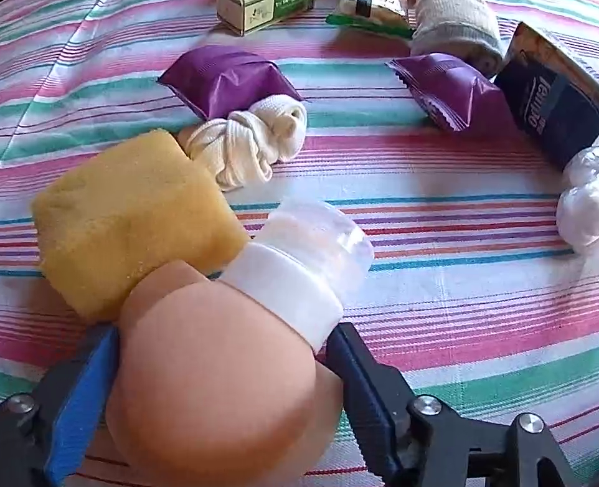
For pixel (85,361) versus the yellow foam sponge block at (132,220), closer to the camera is pixel (85,361).
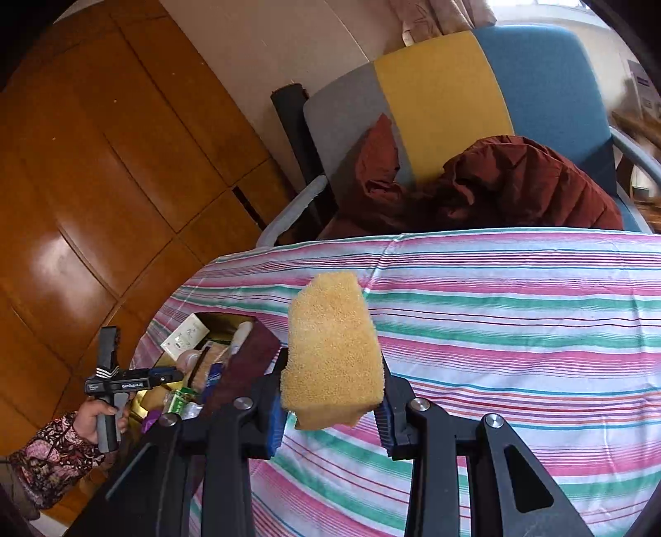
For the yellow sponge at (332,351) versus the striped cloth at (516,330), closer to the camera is the yellow sponge.
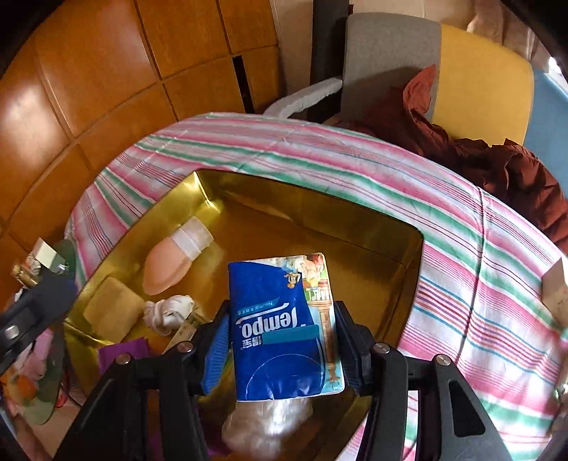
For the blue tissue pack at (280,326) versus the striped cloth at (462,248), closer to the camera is the blue tissue pack.
